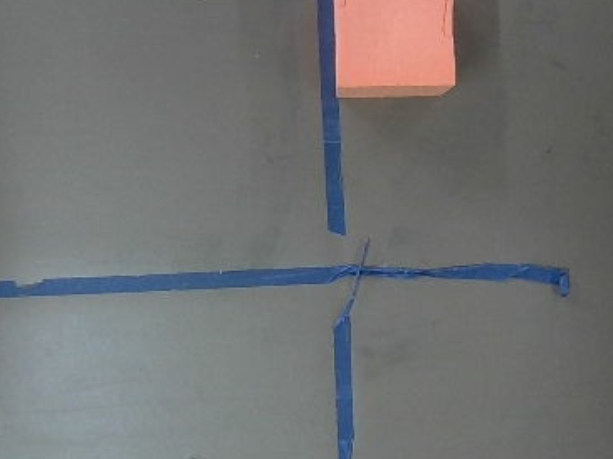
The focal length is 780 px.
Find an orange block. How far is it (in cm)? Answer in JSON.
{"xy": [393, 0], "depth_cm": 39.0}
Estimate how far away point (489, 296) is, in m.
0.466
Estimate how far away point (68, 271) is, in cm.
46.2
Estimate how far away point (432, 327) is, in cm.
46.8
